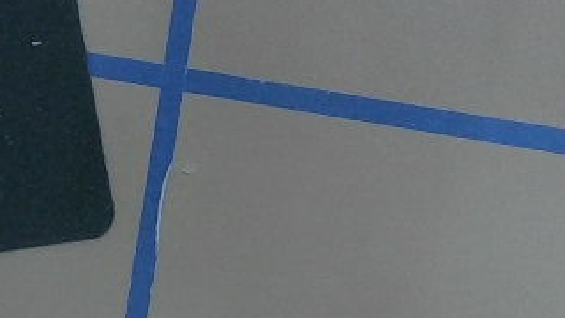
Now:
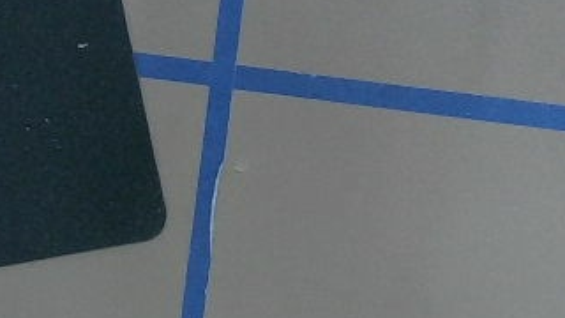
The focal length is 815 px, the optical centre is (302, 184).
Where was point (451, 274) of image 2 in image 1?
[391, 282]
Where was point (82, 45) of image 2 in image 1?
[35, 43]
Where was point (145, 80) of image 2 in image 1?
[97, 79]
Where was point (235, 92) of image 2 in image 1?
[185, 95]
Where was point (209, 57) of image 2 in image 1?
[160, 59]
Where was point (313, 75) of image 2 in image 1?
[262, 81]
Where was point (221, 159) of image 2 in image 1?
[169, 161]
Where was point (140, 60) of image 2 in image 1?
[92, 60]
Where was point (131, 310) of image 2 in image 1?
[76, 307]
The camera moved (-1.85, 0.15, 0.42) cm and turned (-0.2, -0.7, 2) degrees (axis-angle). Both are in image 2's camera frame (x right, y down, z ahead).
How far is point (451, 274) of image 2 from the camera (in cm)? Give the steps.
Match in image 1: (391, 282)
Lens distortion: small
With the camera's turn undone = (391, 282) rotated by (0.2, 0.7, -2) degrees = (404, 276)
Disparity in x = 404 - 451 = -47 px
Pixels from centre = 404 - 302 = 102 px
Depth = (focal length * move right - pixels from centre * move ahead) / disparity = (815 * (-1.85) - 102 * 0.42) / (-47) = (-1507.75 - 42.84) / (-47) = -1550.59 / (-47) = 33.0 cm
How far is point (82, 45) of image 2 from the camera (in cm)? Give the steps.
Match in image 1: (35, 43)
Lens distortion: small
With the camera's turn undone = (35, 43) rotated by (0.2, 0.7, -2) degrees = (41, 50)
Disparity in x = 41 - 82 = -41 px
Pixels from centre = 41 - 302 = -261 px
Depth = (focal length * move right - pixels from centre * move ahead) / disparity = (815 * (-1.85) - (-261) * 0.42) / (-41) = (-1507.75 - (-109.62)) / (-41) = -1398.13 / (-41) = 34.1 cm
